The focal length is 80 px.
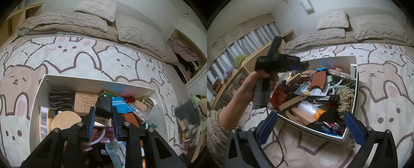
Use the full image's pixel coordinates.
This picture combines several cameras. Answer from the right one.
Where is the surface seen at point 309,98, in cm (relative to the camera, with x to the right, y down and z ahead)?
(-0.5, 2.7, 22.6)

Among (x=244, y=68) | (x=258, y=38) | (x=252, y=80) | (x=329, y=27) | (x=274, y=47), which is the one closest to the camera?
(x=252, y=80)

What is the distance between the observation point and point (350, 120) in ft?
0.290

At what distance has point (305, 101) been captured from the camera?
0.738 feet

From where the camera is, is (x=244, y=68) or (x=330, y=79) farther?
(x=244, y=68)

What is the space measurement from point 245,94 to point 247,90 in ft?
0.038

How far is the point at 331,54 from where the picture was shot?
0.547 meters

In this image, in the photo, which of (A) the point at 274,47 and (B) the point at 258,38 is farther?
(B) the point at 258,38

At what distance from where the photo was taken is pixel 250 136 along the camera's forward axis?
0.050 m

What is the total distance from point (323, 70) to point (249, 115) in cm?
56.2

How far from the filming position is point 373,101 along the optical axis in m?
0.206

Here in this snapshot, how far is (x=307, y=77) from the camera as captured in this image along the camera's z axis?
30.1 centimetres

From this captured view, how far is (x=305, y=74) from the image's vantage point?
1.061 ft

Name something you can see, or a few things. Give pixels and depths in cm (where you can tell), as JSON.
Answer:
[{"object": "brown sleeve", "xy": [318, 80], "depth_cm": 23.8}, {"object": "red packet", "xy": [279, 95], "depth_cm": 25.2}, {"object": "cartoon-print bedspread", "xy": [388, 90]}, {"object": "rope coil", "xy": [345, 99]}]

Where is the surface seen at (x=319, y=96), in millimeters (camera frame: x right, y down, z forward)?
(23, 20, 209)

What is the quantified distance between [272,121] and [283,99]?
0.162 meters

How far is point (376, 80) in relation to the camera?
25.1 cm

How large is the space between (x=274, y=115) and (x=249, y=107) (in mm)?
595
